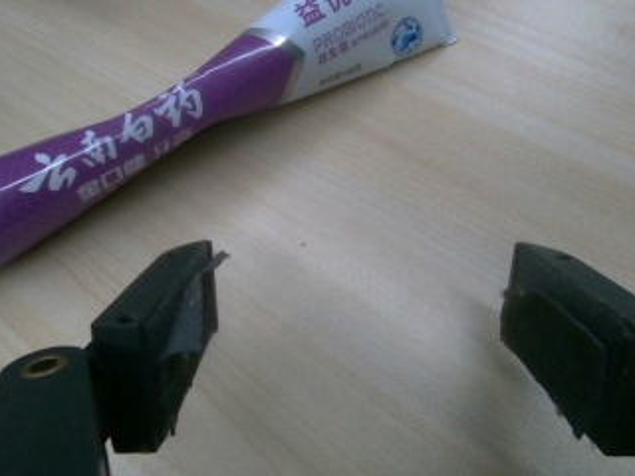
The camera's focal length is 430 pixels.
Operator: At which pixel can you see a toothpaste tube, and how far away, in centimetres?
Robot: (147,129), 12.0 centimetres
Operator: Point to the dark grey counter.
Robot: no dark grey counter visible
